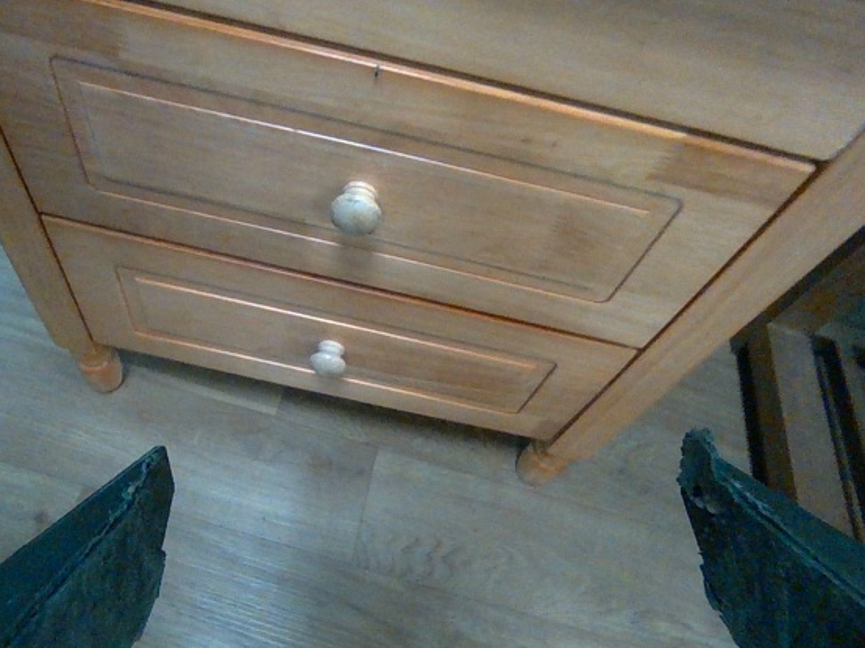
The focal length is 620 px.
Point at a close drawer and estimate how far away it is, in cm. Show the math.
Position in the image: (200, 308)
Edges: (69, 278), (592, 396)
Apparent size = sqrt((592 - 69)**2 + (396 - 278)**2) = 536 px
Actual size ~ 36.6 cm
Depth = focal length * actual size / apparent size = 620 * 36.6 / 536 = 42.3 cm
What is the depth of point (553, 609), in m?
0.530
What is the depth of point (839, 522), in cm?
55.3
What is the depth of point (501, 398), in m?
0.455
